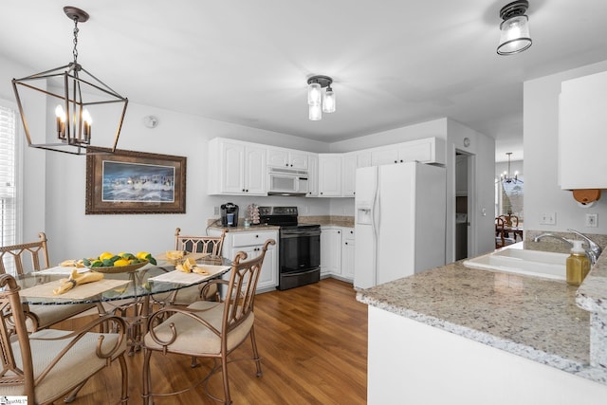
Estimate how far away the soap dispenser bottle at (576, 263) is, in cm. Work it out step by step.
Edges: (577, 240), (577, 285)
Actual size ≈ 19.8 cm
Size in pixels = 285 − 240 = 45 px
Focal length ≈ 290 px
Distance = focal length × actual size ÷ size in pixels = 290 × 19.8 ÷ 45 = 127.6 cm
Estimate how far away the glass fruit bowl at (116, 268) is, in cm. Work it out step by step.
Edges: (91, 271), (149, 263)
Actual size ≈ 36.7 cm
Size in pixels = √((149 − 91)² + (271 − 263)²) = 59 px
Distance = focal length × actual size ÷ size in pixels = 290 × 36.7 ÷ 59 = 180.4 cm
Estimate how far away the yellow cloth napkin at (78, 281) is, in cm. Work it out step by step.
Edges: (53, 292), (103, 274)
Actual size ≈ 30.1 cm
Size in pixels = √((103 − 53)² + (292 − 274)²) = 53 px
Distance = focal length × actual size ÷ size in pixels = 290 × 30.1 ÷ 53 = 164.7 cm
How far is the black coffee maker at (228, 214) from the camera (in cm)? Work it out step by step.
Edges: (229, 202), (229, 227)
Actual size ≈ 34.3 cm
Size in pixels = 227 − 202 = 25 px
Distance = focal length × actual size ÷ size in pixels = 290 × 34.3 ÷ 25 = 397.9 cm
